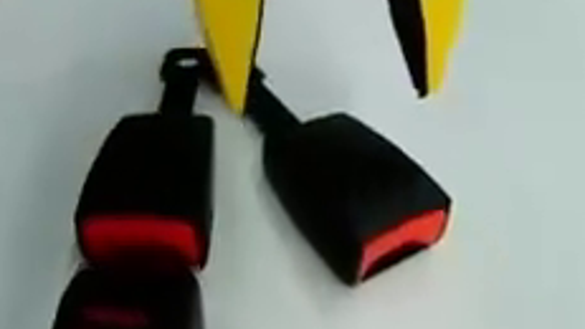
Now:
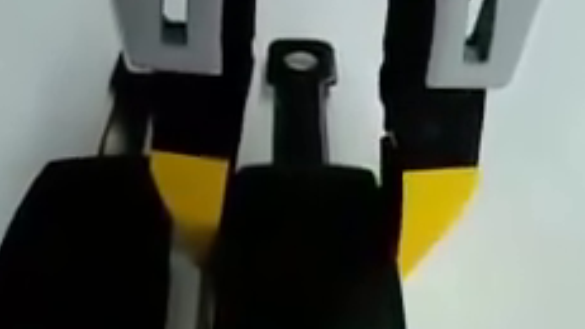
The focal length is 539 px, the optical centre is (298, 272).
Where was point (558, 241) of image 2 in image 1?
[507, 190]
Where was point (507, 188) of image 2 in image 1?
[467, 153]
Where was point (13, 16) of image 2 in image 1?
[71, 17]
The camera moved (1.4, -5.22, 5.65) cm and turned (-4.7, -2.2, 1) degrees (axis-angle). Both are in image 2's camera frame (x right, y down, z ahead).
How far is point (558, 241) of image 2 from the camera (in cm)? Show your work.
Match in image 1: (507, 190)
Lens distortion: too large to triangulate
Estimated depth ≈ 19.1 cm
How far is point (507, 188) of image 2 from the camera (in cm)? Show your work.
Match in image 1: (467, 153)
Lens distortion: too large to triangulate
Estimated depth ≈ 20.1 cm
